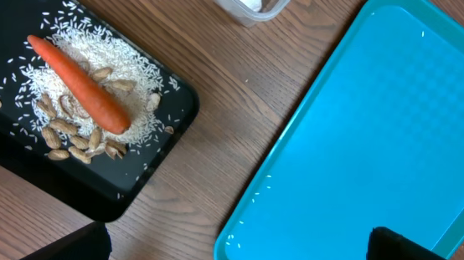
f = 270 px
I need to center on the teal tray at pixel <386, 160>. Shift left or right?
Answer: right
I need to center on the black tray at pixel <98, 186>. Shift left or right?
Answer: left
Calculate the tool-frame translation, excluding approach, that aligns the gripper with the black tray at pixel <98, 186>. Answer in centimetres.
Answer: 17.2 centimetres to the left, 12.2 centimetres down
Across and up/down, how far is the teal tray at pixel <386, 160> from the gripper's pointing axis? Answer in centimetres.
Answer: 19.1 centimetres to the right, 10.5 centimetres down
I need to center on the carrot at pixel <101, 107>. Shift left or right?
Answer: left
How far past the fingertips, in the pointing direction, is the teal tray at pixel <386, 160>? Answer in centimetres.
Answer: 23.6 centimetres
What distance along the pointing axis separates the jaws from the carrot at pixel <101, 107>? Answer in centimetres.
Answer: 19.3 centimetres
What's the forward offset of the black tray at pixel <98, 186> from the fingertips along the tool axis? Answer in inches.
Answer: 7.8 inches
